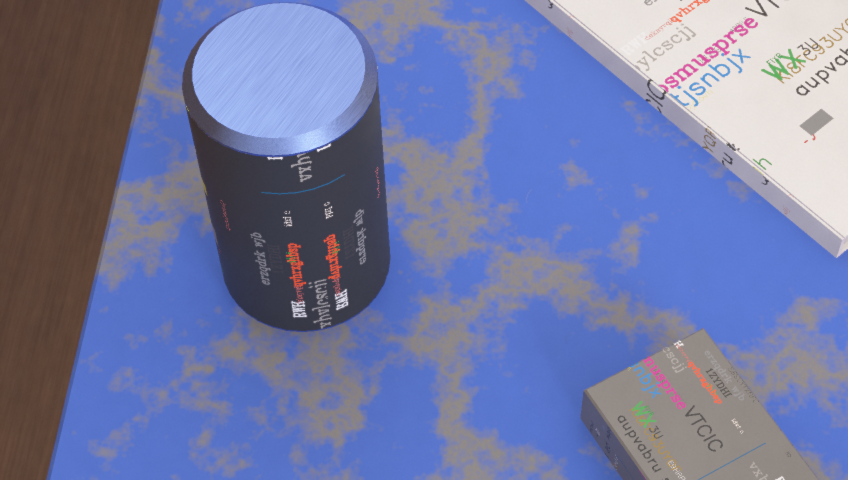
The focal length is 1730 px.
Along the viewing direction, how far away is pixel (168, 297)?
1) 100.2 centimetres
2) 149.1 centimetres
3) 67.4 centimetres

3

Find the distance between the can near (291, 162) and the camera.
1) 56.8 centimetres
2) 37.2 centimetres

1

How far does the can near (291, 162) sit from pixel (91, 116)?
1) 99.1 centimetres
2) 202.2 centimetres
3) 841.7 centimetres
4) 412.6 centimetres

1

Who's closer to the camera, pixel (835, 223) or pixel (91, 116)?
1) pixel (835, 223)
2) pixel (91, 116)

1

